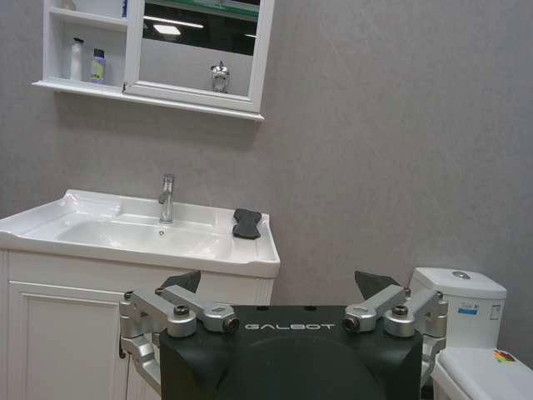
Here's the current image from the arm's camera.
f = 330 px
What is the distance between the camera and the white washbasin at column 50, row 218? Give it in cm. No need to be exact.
Estimated at 108cm.

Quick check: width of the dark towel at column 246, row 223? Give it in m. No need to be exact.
Maybe 0.08m.

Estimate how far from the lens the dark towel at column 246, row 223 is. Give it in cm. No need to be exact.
Its depth is about 124cm.

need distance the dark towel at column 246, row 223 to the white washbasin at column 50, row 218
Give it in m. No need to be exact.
They're about 0.67m apart.

